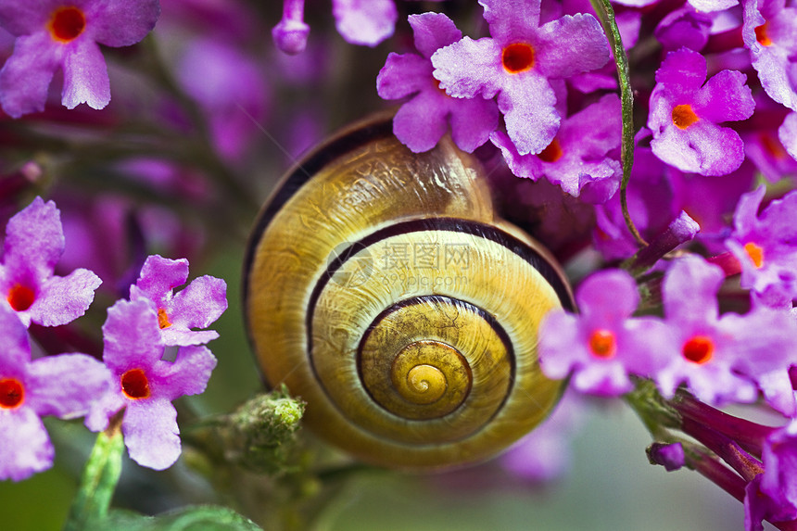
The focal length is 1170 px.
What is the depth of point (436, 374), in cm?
7.3
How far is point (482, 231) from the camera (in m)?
0.074
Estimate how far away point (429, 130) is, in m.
0.073
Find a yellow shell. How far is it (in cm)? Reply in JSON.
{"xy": [400, 302], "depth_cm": 7.4}
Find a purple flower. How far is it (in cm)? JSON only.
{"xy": [147, 384], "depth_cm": 7.0}
